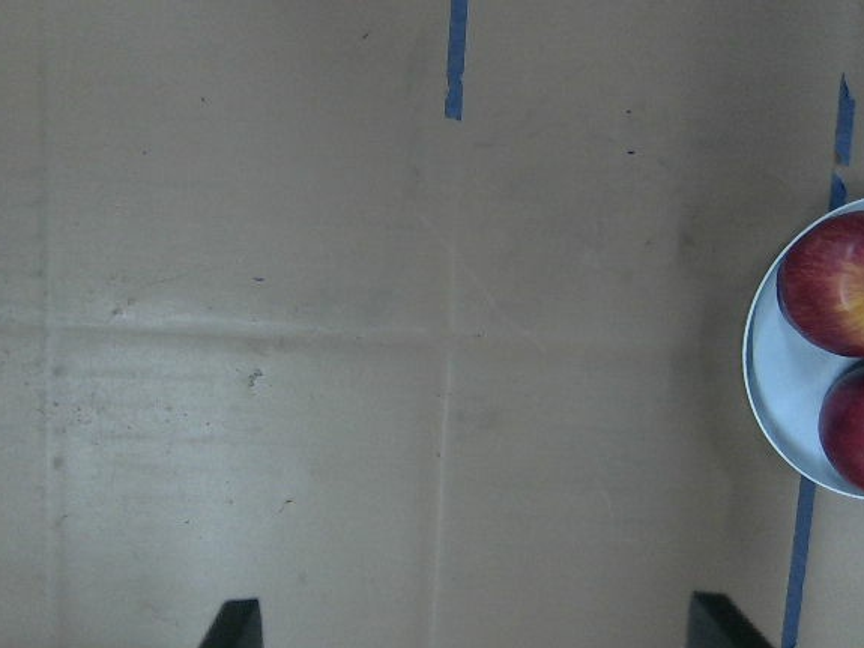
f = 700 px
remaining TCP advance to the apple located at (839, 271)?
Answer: 20.5 centimeters.
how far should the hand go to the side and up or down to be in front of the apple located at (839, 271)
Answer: 20.0 centimeters right / 8.4 centimeters up.
